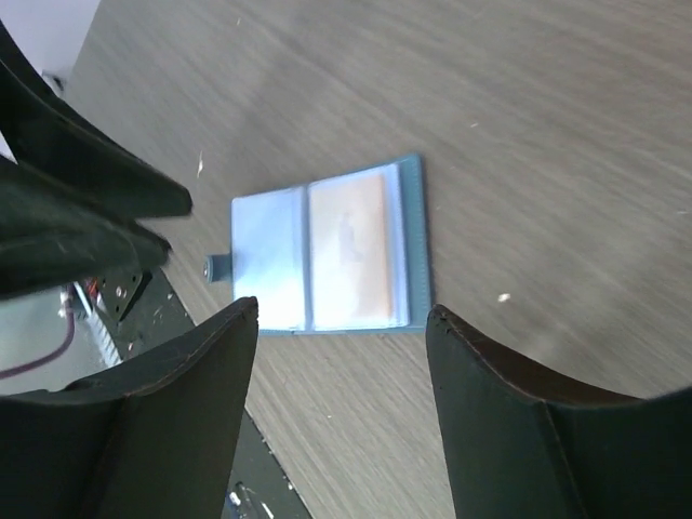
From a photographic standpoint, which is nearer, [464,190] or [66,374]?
[464,190]

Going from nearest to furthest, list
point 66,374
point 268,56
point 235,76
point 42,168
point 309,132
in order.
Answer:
point 42,168
point 309,132
point 268,56
point 235,76
point 66,374

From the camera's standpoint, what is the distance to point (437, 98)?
0.25 metres

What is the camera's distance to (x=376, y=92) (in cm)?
27.1

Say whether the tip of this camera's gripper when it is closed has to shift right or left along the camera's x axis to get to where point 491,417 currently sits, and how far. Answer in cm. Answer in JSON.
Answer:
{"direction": "right", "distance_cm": 3.1}

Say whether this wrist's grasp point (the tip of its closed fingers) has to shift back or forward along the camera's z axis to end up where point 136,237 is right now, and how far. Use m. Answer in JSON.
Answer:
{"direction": "forward", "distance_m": 0.028}

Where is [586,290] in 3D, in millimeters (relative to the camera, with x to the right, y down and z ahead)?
(111, 15, 196)

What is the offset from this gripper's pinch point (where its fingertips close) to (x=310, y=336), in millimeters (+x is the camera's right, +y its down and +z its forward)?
(-22, 34, 137)

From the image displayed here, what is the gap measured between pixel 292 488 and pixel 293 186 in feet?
0.68

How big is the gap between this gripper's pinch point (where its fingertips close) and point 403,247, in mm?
103

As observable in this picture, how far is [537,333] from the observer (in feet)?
0.68

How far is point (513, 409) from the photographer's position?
7.1cm

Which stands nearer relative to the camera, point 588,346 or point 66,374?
point 588,346

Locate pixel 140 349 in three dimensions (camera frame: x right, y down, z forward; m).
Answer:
(-0.192, 0.084, 0.389)

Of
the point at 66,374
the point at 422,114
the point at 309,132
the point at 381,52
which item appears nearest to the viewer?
the point at 422,114

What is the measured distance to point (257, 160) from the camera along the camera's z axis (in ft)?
1.08

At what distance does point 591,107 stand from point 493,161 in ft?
0.17

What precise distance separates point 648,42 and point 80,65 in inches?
23.43

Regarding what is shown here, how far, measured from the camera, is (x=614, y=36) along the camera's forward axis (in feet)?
0.65

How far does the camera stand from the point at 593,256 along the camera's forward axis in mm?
195

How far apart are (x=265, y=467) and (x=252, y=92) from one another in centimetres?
28.5

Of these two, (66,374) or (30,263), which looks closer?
(30,263)

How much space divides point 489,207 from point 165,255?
16.2 cm

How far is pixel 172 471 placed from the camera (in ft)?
0.26

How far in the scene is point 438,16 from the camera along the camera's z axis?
0.25 m

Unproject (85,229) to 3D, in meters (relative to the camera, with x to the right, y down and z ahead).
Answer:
(-0.107, -0.012, 0.171)

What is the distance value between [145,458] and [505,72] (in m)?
0.24
